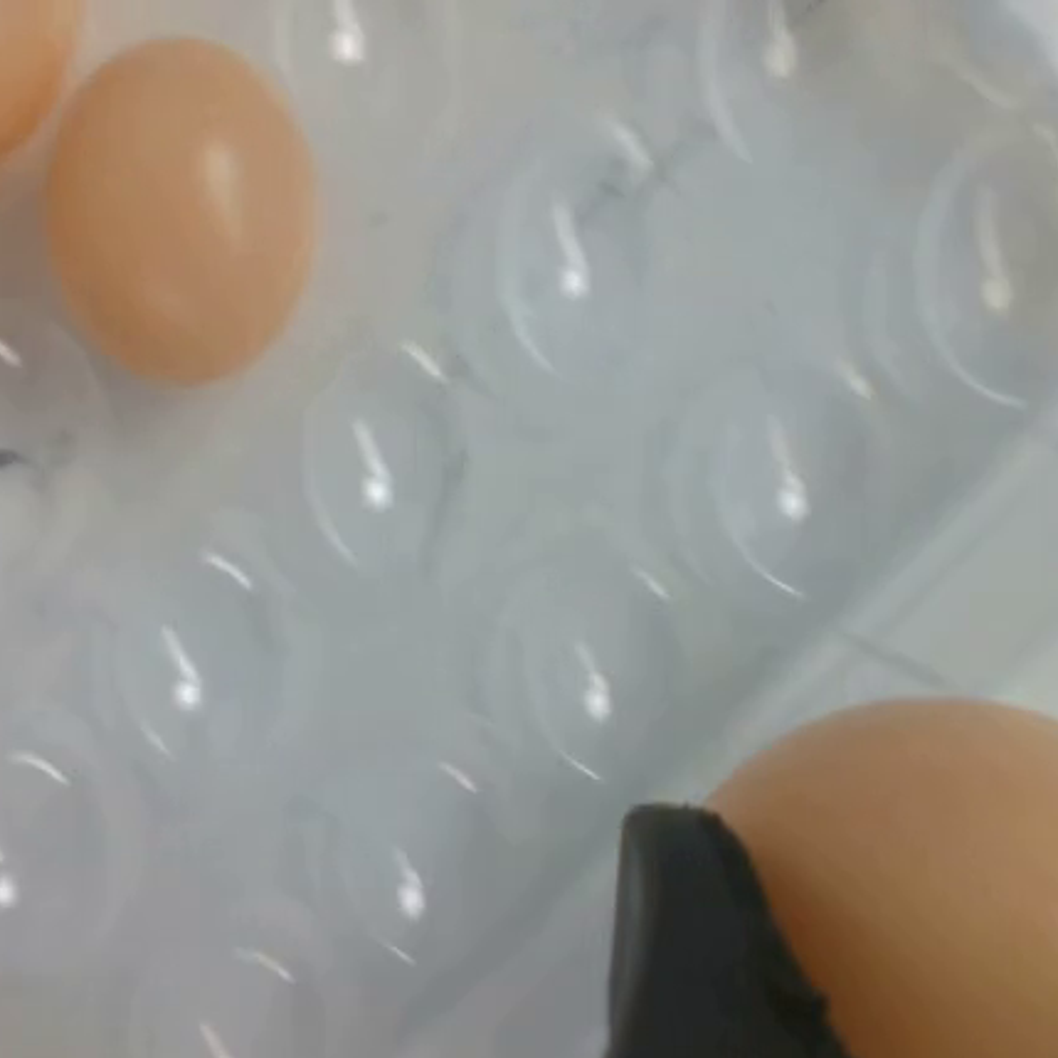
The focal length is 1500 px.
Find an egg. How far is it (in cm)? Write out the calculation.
Position in the image: (183, 186)
Edge pixels: (48, 212), (314, 212)
Span in the image = 314 - 48 = 266 px
Actual span ≈ 4.1 cm
Depth = focal length · actual span / span in the image = 1500 · 4.1 / 266 = 23.1 cm
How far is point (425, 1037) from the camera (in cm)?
27.1
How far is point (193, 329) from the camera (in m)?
0.227
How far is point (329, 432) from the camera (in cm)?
26.2
